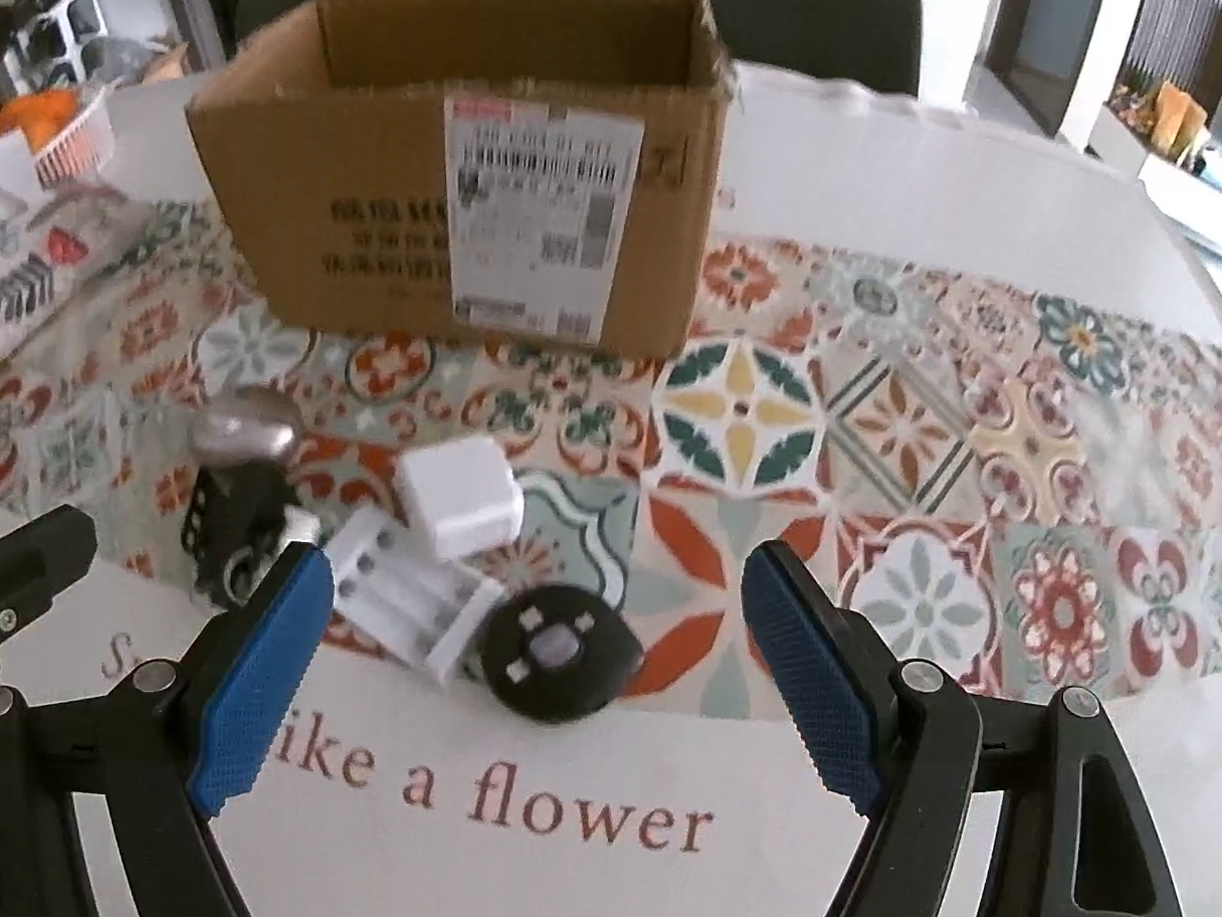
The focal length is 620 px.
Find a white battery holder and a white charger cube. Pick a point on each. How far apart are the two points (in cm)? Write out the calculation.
White battery holder: at (418, 601), depth ~ 24.0 cm
White charger cube: at (456, 501), depth ~ 23.7 cm
Gap in the image plane ~ 4.7 cm
Depth gap = 24.0 - 23.7 = 0.3 cm
Straight-line distance = sqrt(gap in the image plane**2 + depth gap**2) = sqrt(4.7**2 + 0.3**2) = 4.7 cm
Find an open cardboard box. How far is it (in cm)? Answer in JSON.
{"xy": [467, 193], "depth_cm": 24.9}
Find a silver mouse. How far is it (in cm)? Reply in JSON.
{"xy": [247, 433], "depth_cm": 27.1}
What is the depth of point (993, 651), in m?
0.21
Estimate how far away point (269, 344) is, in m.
0.34
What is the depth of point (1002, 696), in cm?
19.3
